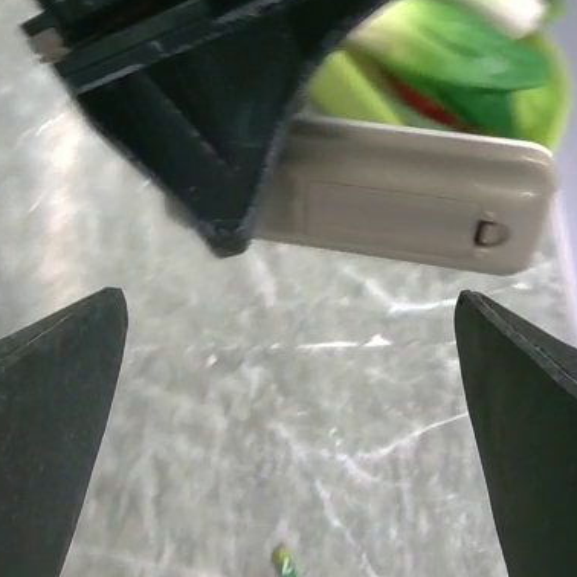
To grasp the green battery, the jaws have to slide left.
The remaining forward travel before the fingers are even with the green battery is 0.014 m.
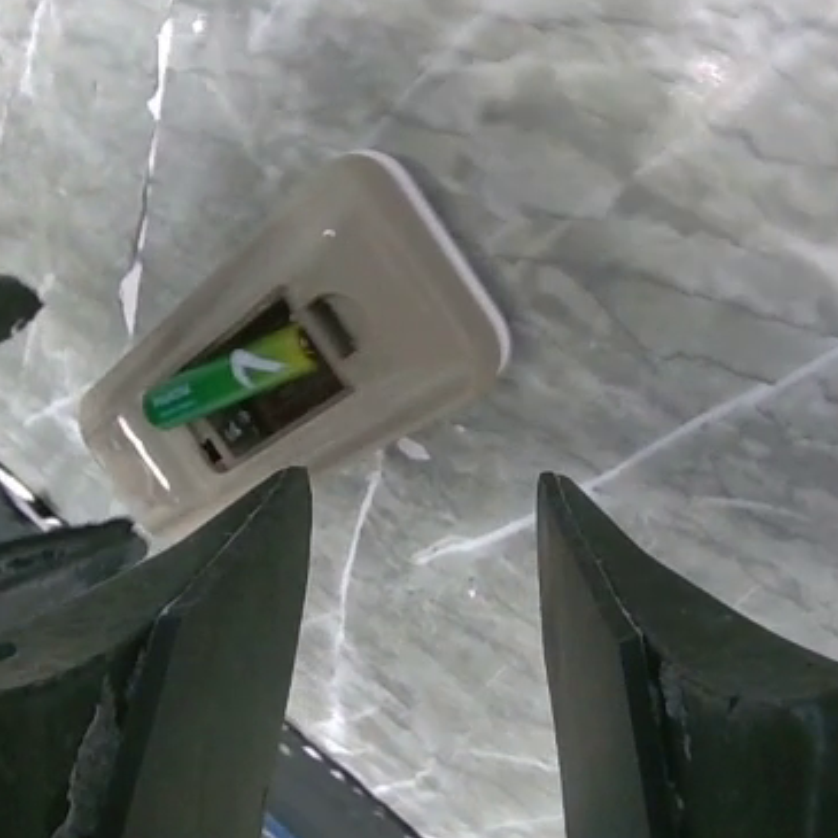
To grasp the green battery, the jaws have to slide left.
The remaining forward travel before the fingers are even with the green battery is 0.035 m.
